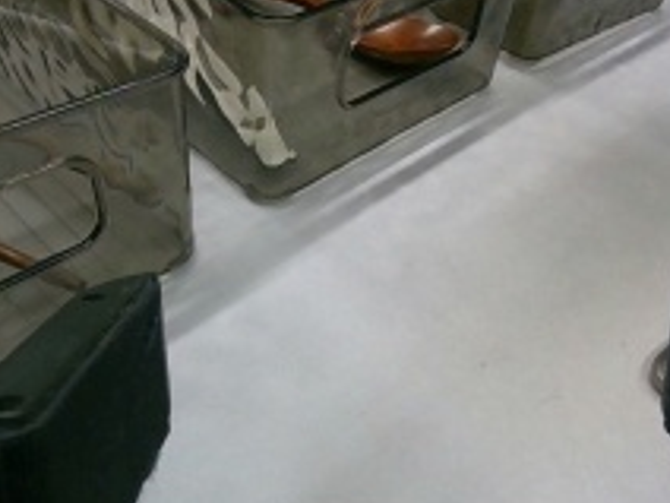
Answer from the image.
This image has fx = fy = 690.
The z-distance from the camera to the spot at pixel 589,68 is 14.4 inches.
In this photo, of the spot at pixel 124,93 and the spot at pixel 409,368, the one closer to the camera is the spot at pixel 124,93.
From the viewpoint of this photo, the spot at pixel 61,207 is 9.8 inches away.
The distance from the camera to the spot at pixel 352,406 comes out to 8.1 inches.
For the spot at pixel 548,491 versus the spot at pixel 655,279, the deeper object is the spot at pixel 655,279.
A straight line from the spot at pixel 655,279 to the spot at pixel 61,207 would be 8.7 inches long.
